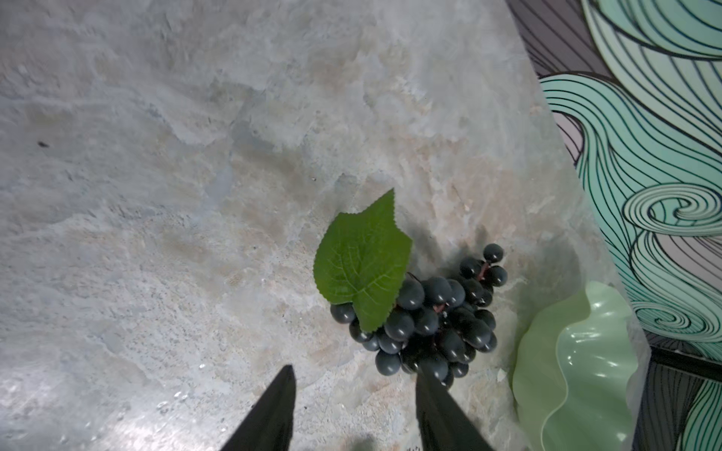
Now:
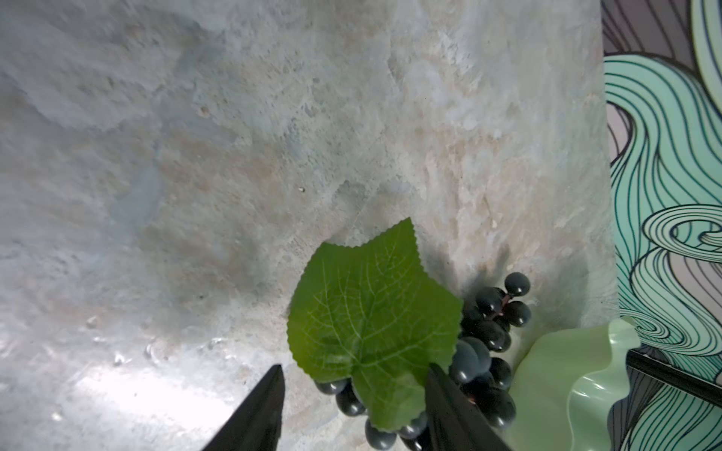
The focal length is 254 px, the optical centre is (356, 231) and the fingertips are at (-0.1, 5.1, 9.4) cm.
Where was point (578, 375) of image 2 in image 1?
[562, 328]
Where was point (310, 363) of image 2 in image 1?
[328, 292]
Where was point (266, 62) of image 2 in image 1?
[288, 104]
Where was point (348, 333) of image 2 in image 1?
[350, 271]
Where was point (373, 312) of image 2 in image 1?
[365, 255]
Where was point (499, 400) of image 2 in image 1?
[477, 325]
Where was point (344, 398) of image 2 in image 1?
[355, 329]
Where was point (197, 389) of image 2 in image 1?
[253, 315]
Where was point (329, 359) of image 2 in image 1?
[339, 289]
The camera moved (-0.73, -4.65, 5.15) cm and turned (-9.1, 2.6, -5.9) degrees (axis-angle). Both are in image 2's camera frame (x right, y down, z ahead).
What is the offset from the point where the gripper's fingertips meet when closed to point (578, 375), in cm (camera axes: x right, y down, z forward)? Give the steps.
In image 1: (562, 328)
Lens distortion: small
With the camera's turn undone = (562, 328) rotated by (9.1, -2.6, 5.9) degrees = (526, 300)
Shift in y = 300 - 375 = -75 px
Pixels from centre = 300 - 231 = 69 px
Depth = (focal length * move down - pixels from centre * move ahead) / shift = (254 * (-4.65) - 69 * 5.15) / (-75) = (-1181.1 - 355.35) / (-75) = -1536.45 / (-75) = 20.5 cm
Right of the camera: about 18.1 cm
Down from the camera: about 10.9 cm
Offset = (right, down, depth) - fingertips = (18.1, 10.9, 20.5) - (-0.1, 5.1, 9.4) = (18.2, 5.8, 11.1) cm
Between the fingers? no
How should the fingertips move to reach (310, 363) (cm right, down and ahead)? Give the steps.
In image 1: (328, 292)
Lens distortion: small
With the camera's turn undone = (328, 292) rotated by (9.1, -2.6, 5.9) degrees = (313, 247)
Shift in y = 247 - 363 = -116 px
Pixels from centre = 247 - 231 = 16 px
Depth = (focal length * move down - pixels from centre * move ahead) / shift = (254 * (-4.65) - 16 * 5.15) / (-116) = (-1181.1 - 82.4) / (-116) = -1263.5 / (-116) = 10.9 cm
Right of the camera: about -2.0 cm
Down from the camera: about 5.3 cm
Offset = (right, down, depth) - fingertips = (-2.0, 5.3, 10.9) - (-0.1, 5.1, 9.4) = (-1.9, 0.2, 1.5) cm
Between the fingers? maybe
